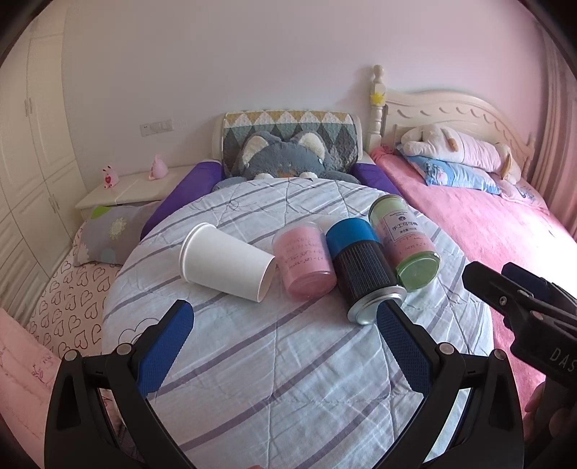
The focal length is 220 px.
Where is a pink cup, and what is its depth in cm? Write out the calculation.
Position in the image: (299, 246)
Edge pixels: (293, 223), (313, 297)
Apparent size = sqrt((313 - 293)**2 + (297 - 223)**2) = 77 px
Real size ~ 8.6 cm
Distance from the camera = focal length * real size / apparent size = 220 * 8.6 / 77 = 24.6 cm
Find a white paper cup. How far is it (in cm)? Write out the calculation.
Position in the image: (217, 261)
Edge pixels: (217, 290), (235, 238)
Apparent size = sqrt((235 - 217)**2 + (290 - 238)**2) = 55 px
Real size ~ 6.0 cm
Distance from the camera = focal length * real size / apparent size = 220 * 6.0 / 55 = 24.0 cm
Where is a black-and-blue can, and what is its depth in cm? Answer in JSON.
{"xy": [365, 277], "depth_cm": 19.7}
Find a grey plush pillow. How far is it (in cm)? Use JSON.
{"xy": [111, 233], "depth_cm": 84.3}
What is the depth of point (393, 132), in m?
1.075
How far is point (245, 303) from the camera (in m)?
0.240
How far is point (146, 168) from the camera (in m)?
1.270
